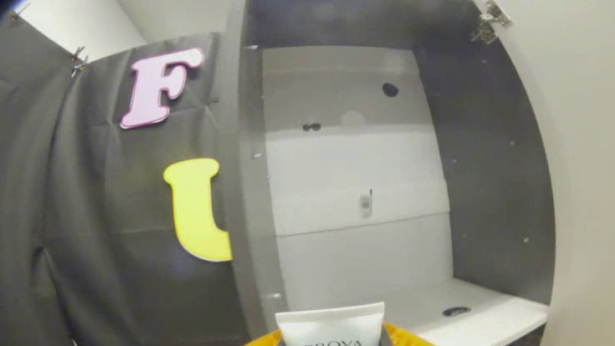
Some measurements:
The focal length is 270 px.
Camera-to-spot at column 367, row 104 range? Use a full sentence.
From the look of it, the spot at column 367, row 104 is 22.6 inches from the camera.
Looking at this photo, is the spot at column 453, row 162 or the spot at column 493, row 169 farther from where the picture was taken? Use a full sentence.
Between the spot at column 453, row 162 and the spot at column 493, row 169, the more distant from the lens is the spot at column 453, row 162.
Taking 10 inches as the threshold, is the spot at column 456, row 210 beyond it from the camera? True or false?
True
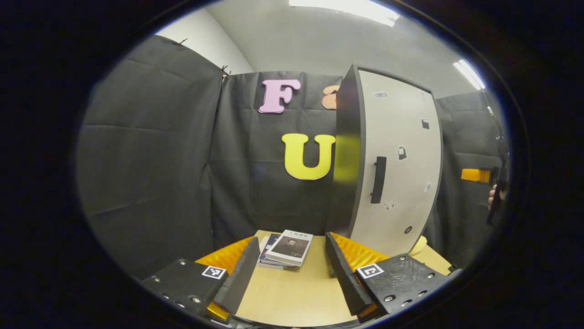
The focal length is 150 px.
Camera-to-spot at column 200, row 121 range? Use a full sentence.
From the look of it, the spot at column 200, row 121 is 32.2 inches from the camera.
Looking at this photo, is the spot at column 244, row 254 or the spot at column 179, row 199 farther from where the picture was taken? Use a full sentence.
Between the spot at column 244, row 254 and the spot at column 179, row 199, the more distant from the lens is the spot at column 179, row 199.
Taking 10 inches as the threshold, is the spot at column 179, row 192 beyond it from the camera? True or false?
True
